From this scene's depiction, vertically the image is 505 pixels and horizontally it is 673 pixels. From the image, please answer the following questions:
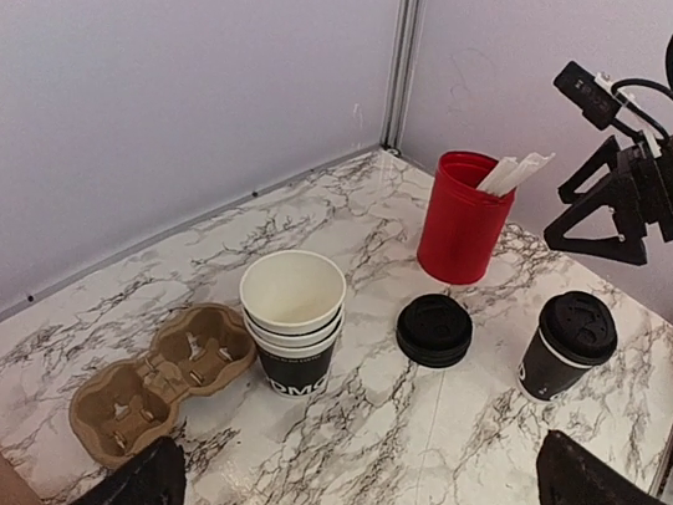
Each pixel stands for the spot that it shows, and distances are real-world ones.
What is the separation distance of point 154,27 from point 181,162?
20.6 centimetres

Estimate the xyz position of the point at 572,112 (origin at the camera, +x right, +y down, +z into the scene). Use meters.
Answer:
(0.384, -0.228, 0.584)

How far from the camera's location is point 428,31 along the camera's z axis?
72.6cm

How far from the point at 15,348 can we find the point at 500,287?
0.663 m

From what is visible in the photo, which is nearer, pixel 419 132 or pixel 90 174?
pixel 90 174

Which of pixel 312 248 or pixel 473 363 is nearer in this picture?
pixel 473 363

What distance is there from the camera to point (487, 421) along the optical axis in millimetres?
408

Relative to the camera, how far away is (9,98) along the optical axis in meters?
0.368

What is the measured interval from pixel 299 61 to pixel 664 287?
726mm

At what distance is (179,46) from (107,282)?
33.4 centimetres

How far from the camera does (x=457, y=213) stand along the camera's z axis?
0.498m

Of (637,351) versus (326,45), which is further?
(326,45)

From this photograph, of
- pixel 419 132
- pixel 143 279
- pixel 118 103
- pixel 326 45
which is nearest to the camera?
pixel 118 103

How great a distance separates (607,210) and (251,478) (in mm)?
627

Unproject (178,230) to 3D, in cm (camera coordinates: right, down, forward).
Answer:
(-24.4, -3.3, 61.8)

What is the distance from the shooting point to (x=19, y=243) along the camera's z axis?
0.462 metres

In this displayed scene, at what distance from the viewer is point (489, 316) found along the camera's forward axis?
1.717ft

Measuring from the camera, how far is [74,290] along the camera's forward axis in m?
0.506

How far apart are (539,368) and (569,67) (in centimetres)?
29.3

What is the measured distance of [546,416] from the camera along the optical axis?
0.410 meters

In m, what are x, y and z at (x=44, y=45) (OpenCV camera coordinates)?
(-0.343, -0.236, 0.367)

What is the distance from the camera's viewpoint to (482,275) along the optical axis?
570mm

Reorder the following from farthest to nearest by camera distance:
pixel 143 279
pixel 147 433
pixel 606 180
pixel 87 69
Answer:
pixel 143 279 → pixel 87 69 → pixel 147 433 → pixel 606 180
